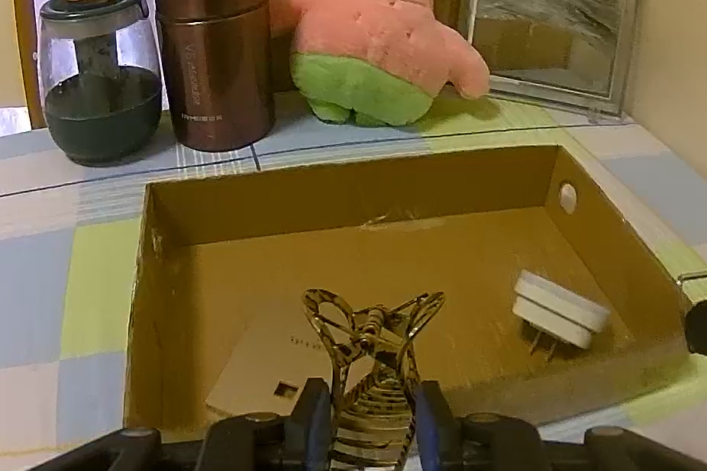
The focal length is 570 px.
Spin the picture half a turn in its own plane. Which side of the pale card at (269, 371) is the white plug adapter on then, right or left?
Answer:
Left
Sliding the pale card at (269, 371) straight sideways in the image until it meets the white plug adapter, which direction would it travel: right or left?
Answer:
Right
